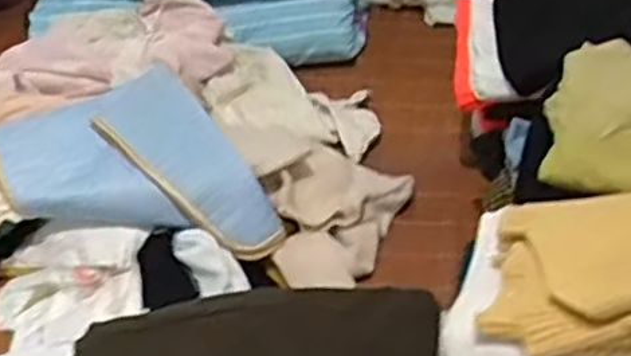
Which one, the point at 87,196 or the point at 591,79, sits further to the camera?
the point at 87,196

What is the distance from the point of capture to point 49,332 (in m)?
1.208

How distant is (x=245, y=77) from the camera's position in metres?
1.593

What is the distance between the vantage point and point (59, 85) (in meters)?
1.439

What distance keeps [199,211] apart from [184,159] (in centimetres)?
8.7

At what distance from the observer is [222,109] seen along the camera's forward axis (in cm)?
153.8

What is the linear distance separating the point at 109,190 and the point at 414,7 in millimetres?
857

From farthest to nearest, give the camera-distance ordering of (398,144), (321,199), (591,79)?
(398,144) > (321,199) > (591,79)

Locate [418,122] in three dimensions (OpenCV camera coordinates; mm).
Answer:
(193, -104, 1547)

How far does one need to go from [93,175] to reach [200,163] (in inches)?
6.17

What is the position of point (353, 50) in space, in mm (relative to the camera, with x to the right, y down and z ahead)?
(78, -260, 1683)

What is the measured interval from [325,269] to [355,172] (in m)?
0.208

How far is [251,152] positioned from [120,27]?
1.457ft

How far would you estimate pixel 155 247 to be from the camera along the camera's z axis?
48.54 inches

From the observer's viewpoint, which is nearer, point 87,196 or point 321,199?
point 87,196

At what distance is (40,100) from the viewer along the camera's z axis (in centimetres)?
141.8

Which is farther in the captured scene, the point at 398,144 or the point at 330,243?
the point at 398,144

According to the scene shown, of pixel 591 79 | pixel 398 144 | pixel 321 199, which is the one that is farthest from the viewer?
pixel 398 144

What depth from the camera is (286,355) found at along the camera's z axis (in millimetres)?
789

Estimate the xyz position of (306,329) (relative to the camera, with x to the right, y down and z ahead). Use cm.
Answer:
(-0.8, 14.9, 81.7)

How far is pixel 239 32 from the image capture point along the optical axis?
64.52 inches

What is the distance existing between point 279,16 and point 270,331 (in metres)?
0.936

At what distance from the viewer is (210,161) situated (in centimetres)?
126.9
